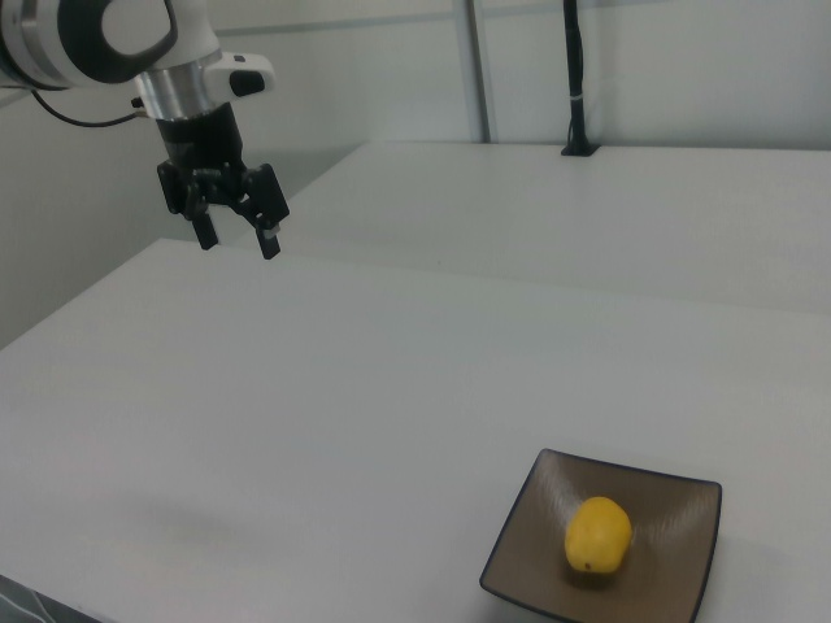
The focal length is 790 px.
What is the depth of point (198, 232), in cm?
88.7
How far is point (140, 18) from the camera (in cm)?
66.0
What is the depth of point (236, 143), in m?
0.81
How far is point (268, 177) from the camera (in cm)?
80.5
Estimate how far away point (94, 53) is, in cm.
64.0
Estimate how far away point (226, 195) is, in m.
0.82
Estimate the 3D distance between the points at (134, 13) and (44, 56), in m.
0.08
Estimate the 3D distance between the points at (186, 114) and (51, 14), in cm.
15.4
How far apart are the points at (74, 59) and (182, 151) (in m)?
0.16
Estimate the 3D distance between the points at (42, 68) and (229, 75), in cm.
16.6
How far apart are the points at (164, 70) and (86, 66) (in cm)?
9.6
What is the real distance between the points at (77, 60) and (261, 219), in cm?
24.4
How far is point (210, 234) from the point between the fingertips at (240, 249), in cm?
4.5
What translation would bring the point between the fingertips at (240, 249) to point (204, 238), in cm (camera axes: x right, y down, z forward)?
-4.3, -1.4, 0.8
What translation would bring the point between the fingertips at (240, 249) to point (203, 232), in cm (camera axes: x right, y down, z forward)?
-4.4, -1.9, 0.5
